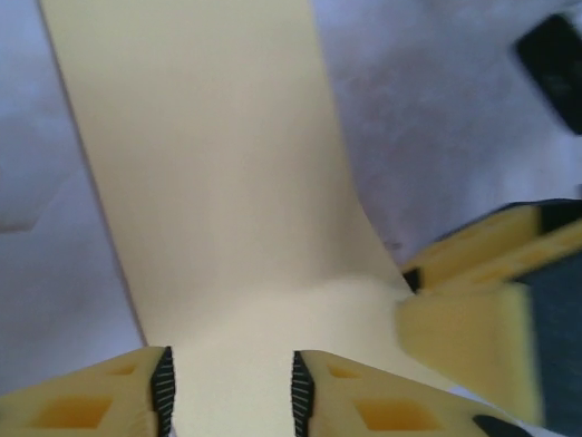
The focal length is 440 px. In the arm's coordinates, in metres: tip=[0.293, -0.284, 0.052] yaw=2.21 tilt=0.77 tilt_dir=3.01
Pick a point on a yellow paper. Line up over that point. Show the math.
Yellow paper: at (204, 162)
Spot straight below the gripper: (155, 334)
Offset right in the image ~ 0.016 m
Offset up in the image ~ 0.052 m
Image right, in the arm's axes = (cos(yaw), sin(yaw)) = (cos(2.21), sin(2.21)) = (-0.597, 0.803)
Image up, in the arm's axes = (-sin(yaw), cos(yaw)) = (-0.803, -0.597)
Move = offset right * image right + offset up * image up = 0.016 * (-0.597, 0.803) + 0.052 * (-0.803, -0.597) = (-0.051, -0.018) m
Goal = tip + move = (0.293, -0.284) + (-0.051, -0.018) = (0.242, -0.302) m
Length of the move = sqrt((-0.051)**2 + (-0.018)**2) = 0.054 m
Already lined up (within 0.02 m)? 0.054 >= 0.02, so no
